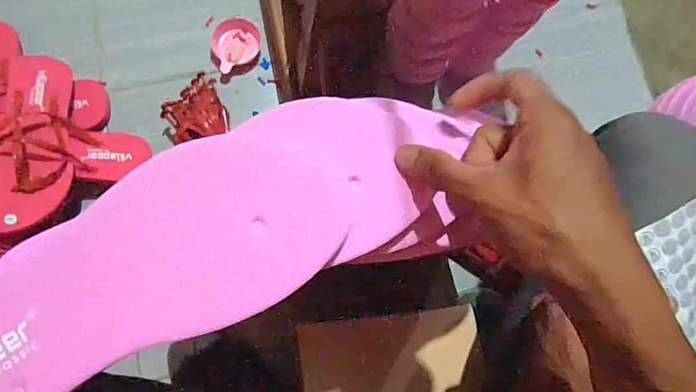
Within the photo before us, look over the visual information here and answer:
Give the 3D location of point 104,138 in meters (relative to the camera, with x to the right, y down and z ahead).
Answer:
(-0.329, -0.077, 0.563)

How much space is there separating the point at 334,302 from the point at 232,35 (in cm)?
41.4

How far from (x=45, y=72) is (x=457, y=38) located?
53.1 centimetres

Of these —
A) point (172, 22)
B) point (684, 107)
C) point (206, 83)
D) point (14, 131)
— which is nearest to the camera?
point (14, 131)

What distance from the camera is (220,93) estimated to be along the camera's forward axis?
0.61 meters

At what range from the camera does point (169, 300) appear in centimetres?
22.0

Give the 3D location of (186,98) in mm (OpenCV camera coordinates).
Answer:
(-219, -131, 574)

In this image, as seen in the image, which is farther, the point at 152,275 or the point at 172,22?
the point at 172,22

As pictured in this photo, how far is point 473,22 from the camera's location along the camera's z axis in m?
0.54

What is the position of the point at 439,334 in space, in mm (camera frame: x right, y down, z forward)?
(97, 150, 500)

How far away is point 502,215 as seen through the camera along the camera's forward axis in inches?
8.30

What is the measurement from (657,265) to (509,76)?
17.2 centimetres

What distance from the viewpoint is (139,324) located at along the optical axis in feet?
0.70

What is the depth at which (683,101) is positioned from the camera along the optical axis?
668mm

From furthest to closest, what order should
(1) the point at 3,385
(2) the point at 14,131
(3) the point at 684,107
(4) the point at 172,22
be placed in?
1. (4) the point at 172,22
2. (3) the point at 684,107
3. (2) the point at 14,131
4. (1) the point at 3,385

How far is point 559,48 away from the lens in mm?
778

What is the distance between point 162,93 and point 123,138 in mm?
247

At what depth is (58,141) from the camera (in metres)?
0.52

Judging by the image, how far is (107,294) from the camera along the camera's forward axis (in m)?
0.21

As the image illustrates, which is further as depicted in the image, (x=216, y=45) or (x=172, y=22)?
(x=172, y=22)

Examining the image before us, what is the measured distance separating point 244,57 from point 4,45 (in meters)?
0.33

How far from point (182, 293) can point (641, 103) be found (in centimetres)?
77.7

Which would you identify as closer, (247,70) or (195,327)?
(195,327)
